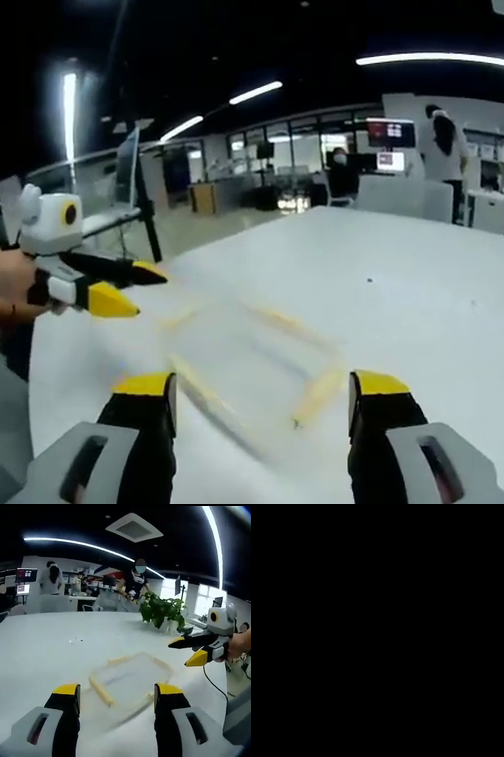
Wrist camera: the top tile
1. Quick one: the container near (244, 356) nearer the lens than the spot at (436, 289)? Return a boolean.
true
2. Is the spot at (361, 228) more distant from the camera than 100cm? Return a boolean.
false
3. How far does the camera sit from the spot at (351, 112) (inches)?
177.8in
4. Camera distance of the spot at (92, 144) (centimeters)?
422.7cm
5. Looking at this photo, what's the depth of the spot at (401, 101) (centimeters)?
357.9cm
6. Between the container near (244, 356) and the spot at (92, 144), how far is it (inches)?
234.2in
